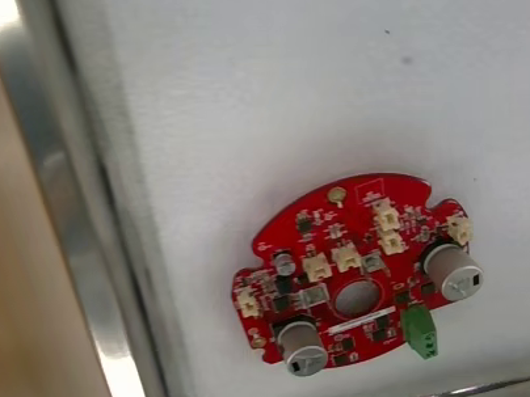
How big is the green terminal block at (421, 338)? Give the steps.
Real size: about 2.2 cm
Edges: (413, 306), (426, 358)
Size in the image = sqrt((426 - 413)^2 + (358 - 306)^2) = 54 px
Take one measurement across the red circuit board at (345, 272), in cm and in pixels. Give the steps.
Real size: about 8.5 cm
Edges: (237, 313), (455, 232)
Size in the image = sqrt((455 - 237)^2 + (313 - 232)^2) = 233 px
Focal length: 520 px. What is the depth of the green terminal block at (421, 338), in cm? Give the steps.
Depth = focal length * real size / size in the image = 520 * 2.2 / 54 = 21.2 cm
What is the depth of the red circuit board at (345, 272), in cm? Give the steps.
Depth = focal length * real size / size in the image = 520 * 8.5 / 233 = 19.0 cm
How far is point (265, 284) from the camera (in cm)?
19.0
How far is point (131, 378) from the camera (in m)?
0.183
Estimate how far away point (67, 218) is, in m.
0.157
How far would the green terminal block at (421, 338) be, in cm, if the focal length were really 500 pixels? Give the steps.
Depth = focal length * real size / size in the image = 500 * 2.2 / 54 = 20.4 cm
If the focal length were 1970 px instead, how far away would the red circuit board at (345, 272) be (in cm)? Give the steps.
Depth = focal length * real size / size in the image = 1970 * 8.5 / 233 = 71.9 cm
